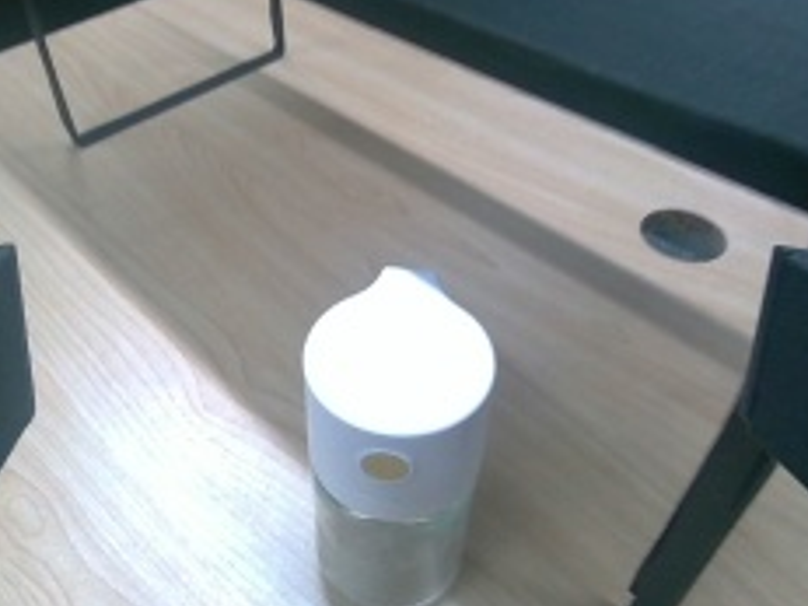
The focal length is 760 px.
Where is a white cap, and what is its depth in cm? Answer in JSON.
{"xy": [397, 352], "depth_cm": 27.9}
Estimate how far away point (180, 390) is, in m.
0.46
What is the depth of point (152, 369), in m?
0.47
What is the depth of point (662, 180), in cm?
59.7
